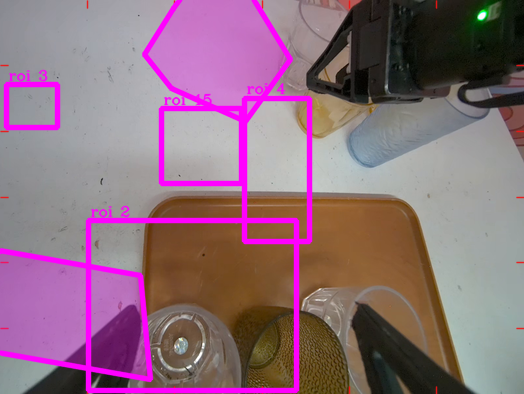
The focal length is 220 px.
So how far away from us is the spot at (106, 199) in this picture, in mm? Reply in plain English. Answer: It's roughly 228 millimetres from the lens.
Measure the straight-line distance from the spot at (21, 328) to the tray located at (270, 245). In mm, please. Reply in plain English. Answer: Looks like 246 millimetres.
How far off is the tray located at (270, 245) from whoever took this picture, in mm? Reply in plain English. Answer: I'd estimate 273 millimetres.
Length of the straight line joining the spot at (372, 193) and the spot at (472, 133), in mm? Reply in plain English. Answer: Roughly 320 millimetres.
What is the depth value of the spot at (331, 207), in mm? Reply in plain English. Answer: Close to 318 millimetres.
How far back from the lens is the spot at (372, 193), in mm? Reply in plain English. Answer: Roughly 354 millimetres.
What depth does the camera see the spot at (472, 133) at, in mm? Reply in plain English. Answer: About 488 millimetres from the camera.
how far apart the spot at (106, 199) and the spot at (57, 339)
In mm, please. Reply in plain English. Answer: Roughly 124 millimetres in a straight line.
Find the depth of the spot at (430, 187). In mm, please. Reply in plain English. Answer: About 399 millimetres.
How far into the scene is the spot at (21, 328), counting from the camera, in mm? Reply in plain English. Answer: Its depth is about 180 millimetres.
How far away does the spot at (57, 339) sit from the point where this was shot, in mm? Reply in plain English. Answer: It's 187 millimetres away.
